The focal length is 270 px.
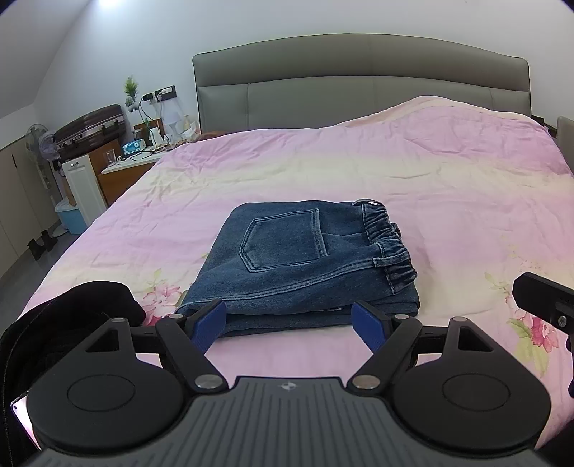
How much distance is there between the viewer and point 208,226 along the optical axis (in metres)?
0.53

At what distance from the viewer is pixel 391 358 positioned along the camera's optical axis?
0.07 m

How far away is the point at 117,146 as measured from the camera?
1.41 m

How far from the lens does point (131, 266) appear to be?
0.43 m

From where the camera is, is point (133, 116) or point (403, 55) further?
point (133, 116)

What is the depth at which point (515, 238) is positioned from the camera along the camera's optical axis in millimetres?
384

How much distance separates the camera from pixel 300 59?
105.2 centimetres

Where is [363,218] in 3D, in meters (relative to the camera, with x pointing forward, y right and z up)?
(0.389, 0.112, 0.034)

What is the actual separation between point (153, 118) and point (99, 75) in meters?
0.66

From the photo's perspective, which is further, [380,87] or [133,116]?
[133,116]

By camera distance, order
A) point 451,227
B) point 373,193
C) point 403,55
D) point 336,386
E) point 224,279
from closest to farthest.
point 336,386 → point 224,279 → point 451,227 → point 373,193 → point 403,55

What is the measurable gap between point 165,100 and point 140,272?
142.5 cm

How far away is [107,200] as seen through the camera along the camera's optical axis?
1419mm

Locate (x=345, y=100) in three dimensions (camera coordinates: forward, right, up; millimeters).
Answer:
(1064, 255, 637)

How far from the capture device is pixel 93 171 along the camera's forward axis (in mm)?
1275

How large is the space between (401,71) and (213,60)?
0.95m

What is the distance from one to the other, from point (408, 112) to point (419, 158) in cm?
36.5

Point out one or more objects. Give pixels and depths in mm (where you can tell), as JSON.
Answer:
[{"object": "grey headboard", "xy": [359, 79], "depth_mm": 1029}, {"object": "pink bedspread", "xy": [413, 172], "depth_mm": 639}, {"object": "suitcase", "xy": [93, 128], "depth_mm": 1207}, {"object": "black garment", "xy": [72, 323]}]
